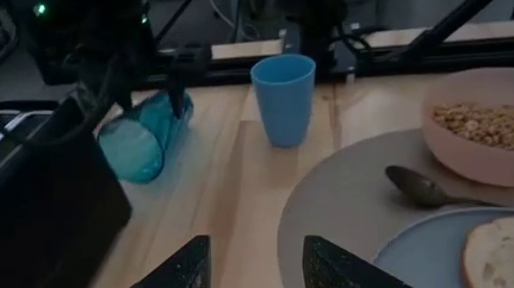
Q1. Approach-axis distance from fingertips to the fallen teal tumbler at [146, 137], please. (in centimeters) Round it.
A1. 38

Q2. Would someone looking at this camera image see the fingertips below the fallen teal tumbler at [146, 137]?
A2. yes

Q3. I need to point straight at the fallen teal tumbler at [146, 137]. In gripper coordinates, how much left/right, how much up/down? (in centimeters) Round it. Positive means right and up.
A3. -11, -5

